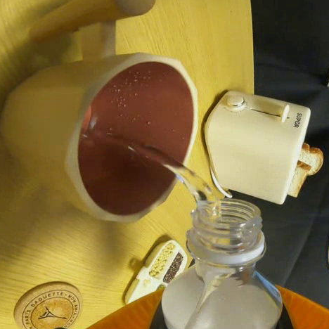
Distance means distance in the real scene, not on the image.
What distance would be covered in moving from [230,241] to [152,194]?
0.047m

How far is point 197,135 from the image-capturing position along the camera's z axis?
382mm

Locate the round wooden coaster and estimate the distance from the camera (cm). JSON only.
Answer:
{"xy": [48, 309], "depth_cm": 18.2}

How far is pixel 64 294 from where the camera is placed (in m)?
0.207

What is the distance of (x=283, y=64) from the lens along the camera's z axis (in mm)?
827

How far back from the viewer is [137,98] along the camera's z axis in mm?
128

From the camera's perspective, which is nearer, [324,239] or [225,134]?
[225,134]

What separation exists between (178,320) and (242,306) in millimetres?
33

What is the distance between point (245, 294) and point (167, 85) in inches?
4.78

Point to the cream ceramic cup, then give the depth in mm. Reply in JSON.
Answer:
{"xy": [100, 135], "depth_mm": 154}

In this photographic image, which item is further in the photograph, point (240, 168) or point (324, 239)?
point (324, 239)

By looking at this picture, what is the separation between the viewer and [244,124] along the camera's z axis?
1.103 feet

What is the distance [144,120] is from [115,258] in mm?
236

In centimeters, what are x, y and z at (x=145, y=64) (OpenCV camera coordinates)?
(-1.0, -4.5, 8.3)

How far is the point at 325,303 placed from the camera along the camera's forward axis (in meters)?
0.368

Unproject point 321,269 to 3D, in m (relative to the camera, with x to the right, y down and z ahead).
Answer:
(0.389, 0.306, 0.427)

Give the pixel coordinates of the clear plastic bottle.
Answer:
[221, 297]

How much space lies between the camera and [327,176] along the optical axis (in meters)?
0.574

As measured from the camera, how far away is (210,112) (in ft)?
1.303

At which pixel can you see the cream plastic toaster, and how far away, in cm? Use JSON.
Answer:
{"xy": [258, 145], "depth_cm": 32.5}

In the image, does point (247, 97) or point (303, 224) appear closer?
point (247, 97)
